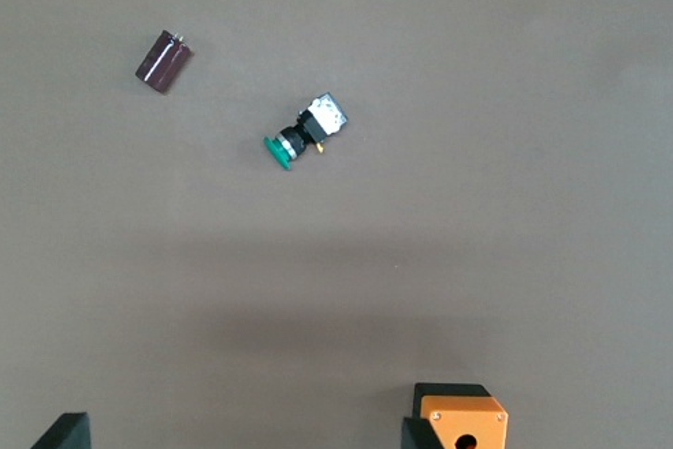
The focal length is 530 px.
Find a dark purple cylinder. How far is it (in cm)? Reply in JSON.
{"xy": [164, 59], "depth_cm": 49.6}
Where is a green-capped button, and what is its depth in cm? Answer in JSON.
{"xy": [301, 137], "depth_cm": 51.0}
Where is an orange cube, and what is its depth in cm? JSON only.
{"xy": [467, 431], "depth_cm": 52.3}
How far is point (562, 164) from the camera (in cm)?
53.6
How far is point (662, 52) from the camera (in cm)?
51.9
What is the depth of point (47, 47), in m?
0.515
